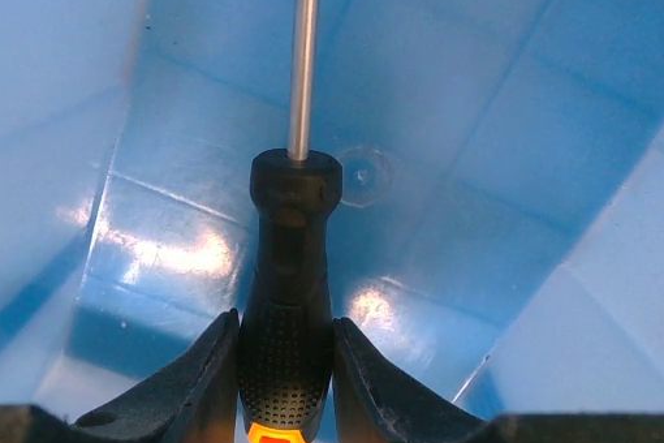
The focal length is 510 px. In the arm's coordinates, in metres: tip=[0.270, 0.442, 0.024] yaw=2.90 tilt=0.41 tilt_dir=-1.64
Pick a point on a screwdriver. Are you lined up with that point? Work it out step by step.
Screwdriver: pixel (285, 360)
Spot straight below the gripper: (287, 326)
Offset right in the picture: about 0.001 m
Offset up in the picture: about 0.003 m
Picture right, in the arm's axes = (cos(yaw), sin(yaw)) = (cos(2.90), sin(2.90)) = (-0.971, 0.239)
Picture up, in the arm's axes = (-sin(yaw), cos(yaw)) = (-0.239, -0.971)
Move = offset right * picture right + offset up * picture up = 0.001 * (-0.971, 0.239) + 0.003 * (-0.239, -0.971) = (-0.002, -0.003) m
New position = tip + move = (0.270, 0.442) + (-0.002, -0.003) = (0.268, 0.439) m
Length of the move = sqrt((-0.002)^2 + (-0.003)^2) = 0.004 m
Lined up (within 0.02 m)? 0.004 < 0.02, so yes
